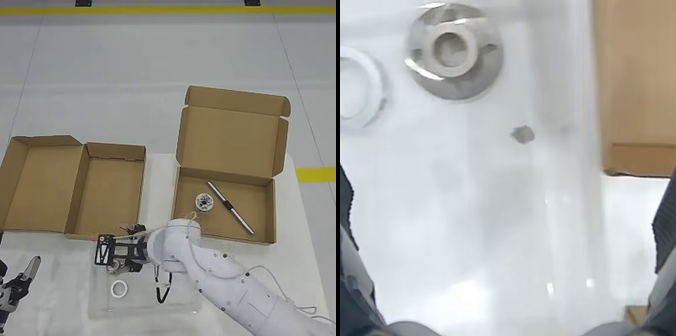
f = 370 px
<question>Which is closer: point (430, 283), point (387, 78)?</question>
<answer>point (387, 78)</answer>
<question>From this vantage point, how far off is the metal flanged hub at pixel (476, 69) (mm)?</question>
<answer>221</answer>
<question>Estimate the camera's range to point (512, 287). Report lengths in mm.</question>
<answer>260</answer>
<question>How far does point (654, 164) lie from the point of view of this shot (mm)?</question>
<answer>186</answer>
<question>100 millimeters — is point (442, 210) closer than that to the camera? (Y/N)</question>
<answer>N</answer>
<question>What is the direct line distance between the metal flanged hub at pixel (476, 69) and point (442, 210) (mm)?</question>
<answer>92</answer>
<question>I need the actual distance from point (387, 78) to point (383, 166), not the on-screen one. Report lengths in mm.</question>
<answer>55</answer>
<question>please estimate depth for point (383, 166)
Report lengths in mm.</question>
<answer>239</answer>
